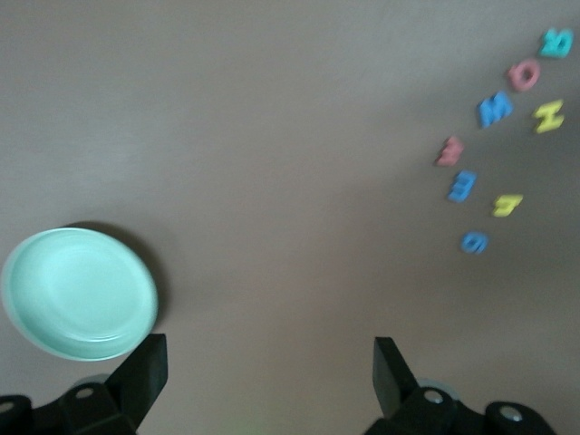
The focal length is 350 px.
Q1. Reading the photo right to left like a line of Arabic text, do you come to the blue letter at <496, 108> after or before the photo's centre?
A1. before

Q2. Left or right: which direction should I push the green plate at <79, 294> to close its gap with the photo's centre line?
A2. right

Q3. Which sideways direction, right or left, would bring the gripper nearer to the blue letter as the camera sees it?
A3. right

Q4. If the green plate at <79, 294> must end up exactly halfway across the photo, which way does it travel, left or right?
A4. right

